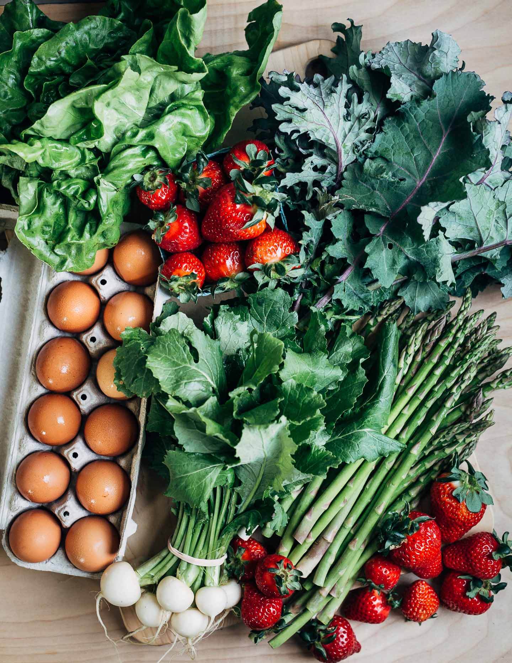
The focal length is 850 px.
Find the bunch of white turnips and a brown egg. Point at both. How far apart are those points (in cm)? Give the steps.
Bunch of white turnips: pixel (168, 601), depth ≈ 63.2 cm
Brown egg: pixel (92, 544), depth ≈ 64.0 cm
Gap in the image plane ≈ 7.1 cm
Depth gap = 64.0 − 63.2 = 0.8 cm
Straight-line distance = √(gap in the image plane² + depth gap²) = √(7.1² + 0.8²) = 7.1 cm
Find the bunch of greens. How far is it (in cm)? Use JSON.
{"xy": [257, 398], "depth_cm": 58.1}
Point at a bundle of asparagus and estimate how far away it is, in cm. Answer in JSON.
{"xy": [398, 477], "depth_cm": 67.0}
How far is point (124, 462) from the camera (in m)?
0.662
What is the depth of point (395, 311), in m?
0.689
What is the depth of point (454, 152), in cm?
62.5
